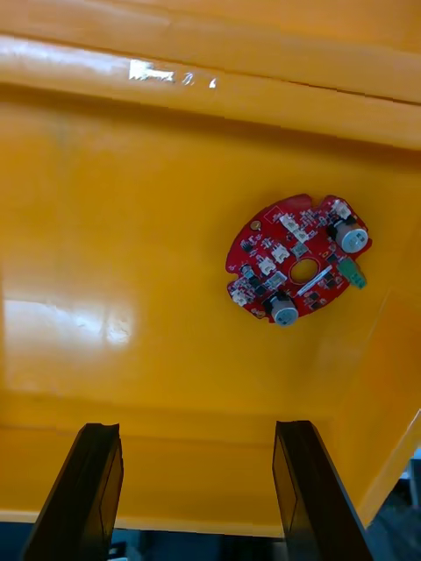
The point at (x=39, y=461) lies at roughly 11.0 inches from the camera.
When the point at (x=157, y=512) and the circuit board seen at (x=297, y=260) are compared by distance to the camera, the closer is the circuit board seen at (x=297, y=260).
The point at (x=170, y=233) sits 8.6 inches from the camera.
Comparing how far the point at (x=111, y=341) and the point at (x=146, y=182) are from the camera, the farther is the point at (x=111, y=341).
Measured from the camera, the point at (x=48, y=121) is 7.4 inches away.
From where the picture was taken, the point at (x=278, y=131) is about 7.5 inches away.
